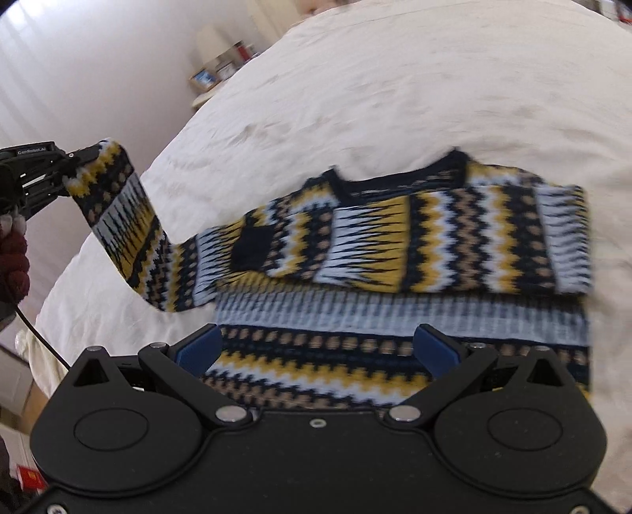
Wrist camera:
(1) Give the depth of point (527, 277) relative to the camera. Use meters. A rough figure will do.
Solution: Depth: 0.20 meters.
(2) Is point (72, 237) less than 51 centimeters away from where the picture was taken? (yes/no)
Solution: no
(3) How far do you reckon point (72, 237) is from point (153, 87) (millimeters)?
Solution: Straight line: 899 millimeters.
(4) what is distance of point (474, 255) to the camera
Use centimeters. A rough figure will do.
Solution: 24 centimeters or so.
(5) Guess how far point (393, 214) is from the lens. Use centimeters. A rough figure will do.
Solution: Maybe 30 centimeters.
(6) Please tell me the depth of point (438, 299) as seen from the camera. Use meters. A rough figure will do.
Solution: That's 0.24 meters.
